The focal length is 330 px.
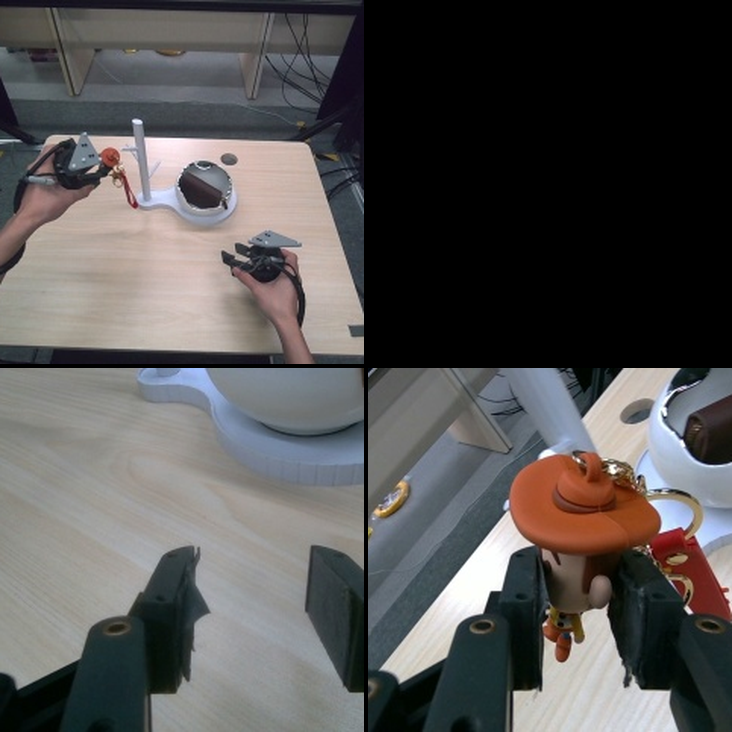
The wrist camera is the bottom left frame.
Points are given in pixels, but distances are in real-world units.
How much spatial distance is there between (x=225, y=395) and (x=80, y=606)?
0.458 feet

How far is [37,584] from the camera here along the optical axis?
18.9 centimetres

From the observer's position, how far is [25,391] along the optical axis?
0.367m

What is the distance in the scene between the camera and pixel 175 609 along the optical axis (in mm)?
75

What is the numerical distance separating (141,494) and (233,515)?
64 millimetres

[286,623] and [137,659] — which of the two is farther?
[286,623]

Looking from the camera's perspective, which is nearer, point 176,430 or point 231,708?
point 231,708

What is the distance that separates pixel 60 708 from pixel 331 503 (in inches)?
6.34

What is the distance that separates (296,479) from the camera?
0.614 ft

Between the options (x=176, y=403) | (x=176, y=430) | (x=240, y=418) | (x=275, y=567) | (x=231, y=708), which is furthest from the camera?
(x=176, y=403)

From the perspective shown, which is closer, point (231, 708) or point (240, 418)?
point (231, 708)

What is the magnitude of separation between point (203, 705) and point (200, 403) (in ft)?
0.728

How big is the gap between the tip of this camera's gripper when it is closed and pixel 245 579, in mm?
48

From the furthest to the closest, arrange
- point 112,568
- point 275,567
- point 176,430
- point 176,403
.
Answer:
point 176,403, point 176,430, point 112,568, point 275,567

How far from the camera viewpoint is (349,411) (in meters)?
0.156

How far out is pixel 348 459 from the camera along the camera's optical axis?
173 millimetres

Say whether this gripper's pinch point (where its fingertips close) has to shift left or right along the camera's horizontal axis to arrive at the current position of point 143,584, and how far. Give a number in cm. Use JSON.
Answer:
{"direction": "left", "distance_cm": 4.2}

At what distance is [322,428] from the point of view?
0.173 meters

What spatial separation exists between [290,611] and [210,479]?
10.3cm

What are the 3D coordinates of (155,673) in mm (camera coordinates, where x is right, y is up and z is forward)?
(-6, -28, 76)

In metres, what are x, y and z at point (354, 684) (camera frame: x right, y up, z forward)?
(0.040, -0.031, 0.072)

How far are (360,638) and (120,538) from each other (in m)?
0.149

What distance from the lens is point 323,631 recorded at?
0.287 ft

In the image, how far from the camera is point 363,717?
11.0 centimetres

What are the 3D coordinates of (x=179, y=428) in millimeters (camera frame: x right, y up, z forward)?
(-1, 94, 254)

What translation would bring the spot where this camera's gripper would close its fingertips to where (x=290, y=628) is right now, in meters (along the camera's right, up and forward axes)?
(0.024, -0.025, 0.026)

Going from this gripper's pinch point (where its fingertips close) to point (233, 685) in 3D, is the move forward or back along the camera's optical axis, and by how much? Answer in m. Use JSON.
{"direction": "forward", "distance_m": 0.018}
